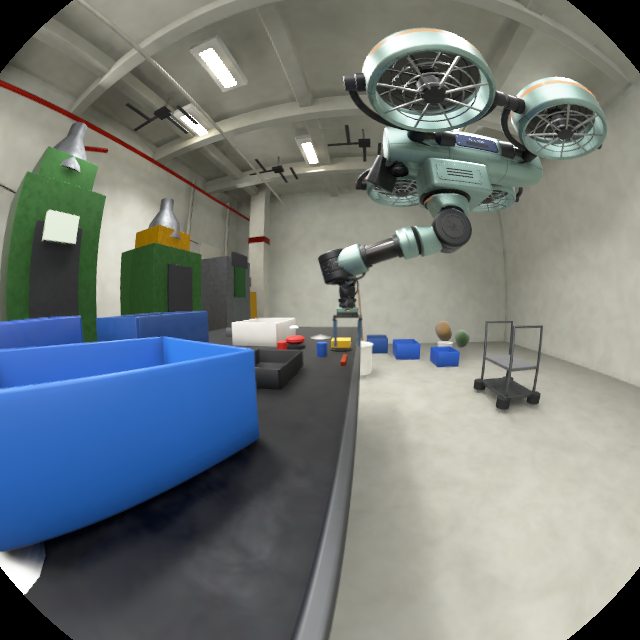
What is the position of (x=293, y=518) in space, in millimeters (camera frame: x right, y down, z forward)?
(-29, 218, 205)

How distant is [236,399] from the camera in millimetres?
331

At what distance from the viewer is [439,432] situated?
172.3cm

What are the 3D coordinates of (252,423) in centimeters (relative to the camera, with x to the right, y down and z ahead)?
(-10.9, 16.8, 36.0)

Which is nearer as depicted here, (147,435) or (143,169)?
(147,435)

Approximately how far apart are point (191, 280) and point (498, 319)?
7129 mm

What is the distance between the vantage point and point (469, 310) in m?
5.66

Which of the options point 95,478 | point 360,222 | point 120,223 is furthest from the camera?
point 360,222

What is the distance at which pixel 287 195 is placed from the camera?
6.26 metres

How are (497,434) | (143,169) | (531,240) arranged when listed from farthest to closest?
(531,240) > (143,169) > (497,434)

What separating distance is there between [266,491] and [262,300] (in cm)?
571.3

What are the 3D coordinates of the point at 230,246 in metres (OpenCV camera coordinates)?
(-2.527, -2.075, 6.355)

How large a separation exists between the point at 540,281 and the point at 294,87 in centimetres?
592.1

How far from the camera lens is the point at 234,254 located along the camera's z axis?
3.95 metres

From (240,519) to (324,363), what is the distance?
730mm

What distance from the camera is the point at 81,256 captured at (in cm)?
122.1

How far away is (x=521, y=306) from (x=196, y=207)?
8.20 metres

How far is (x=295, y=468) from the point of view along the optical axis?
301 millimetres

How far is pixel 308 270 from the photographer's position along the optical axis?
20.756 feet

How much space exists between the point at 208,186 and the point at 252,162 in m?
1.26

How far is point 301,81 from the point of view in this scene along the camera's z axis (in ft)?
6.58

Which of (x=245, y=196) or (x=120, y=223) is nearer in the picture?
(x=120, y=223)

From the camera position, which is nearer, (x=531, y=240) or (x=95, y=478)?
(x=95, y=478)
